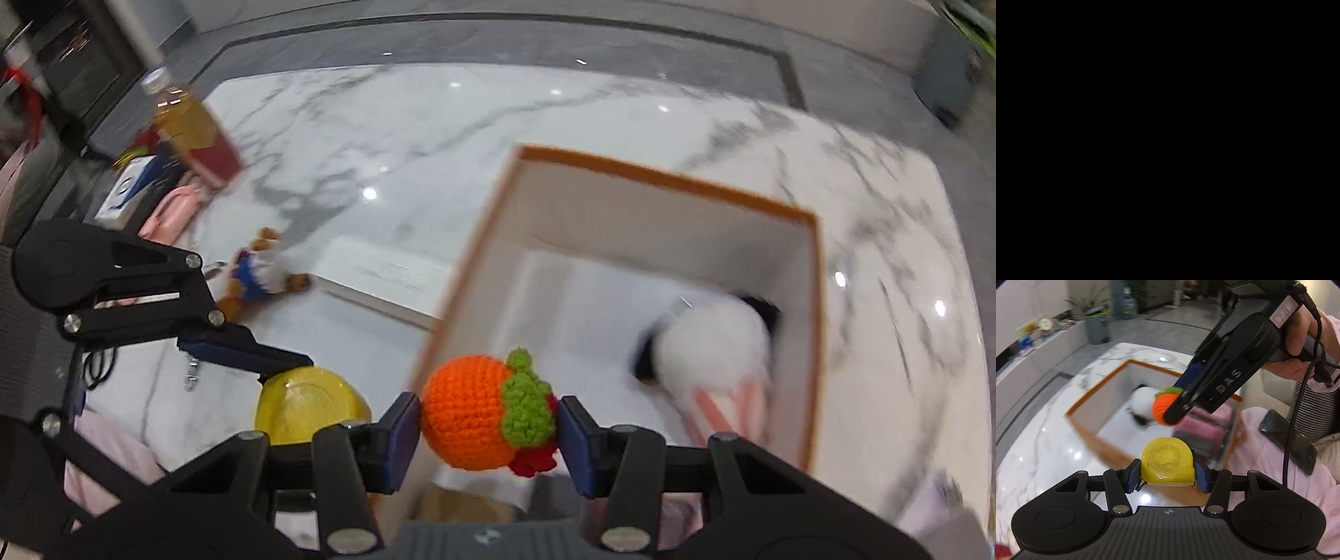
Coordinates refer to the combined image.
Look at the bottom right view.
Verify: width of the yellow tape measure at column 1167, row 462 > 100 millimetres? No
Which of the blurred white plush at column 1142, row 399 and the yellow tape measure at column 1167, row 462 is at the greater distance from the camera? Use a full sentence. Of the two, the blurred white plush at column 1142, row 399 and the yellow tape measure at column 1167, row 462, the farther is the blurred white plush.
Estimate the camera's range to the orange box at column 1099, row 400. [mm] Roughly is fine. Use a full sentence. From where the picture was taken, the orange box at column 1099, row 400 is about 350 millimetres away.
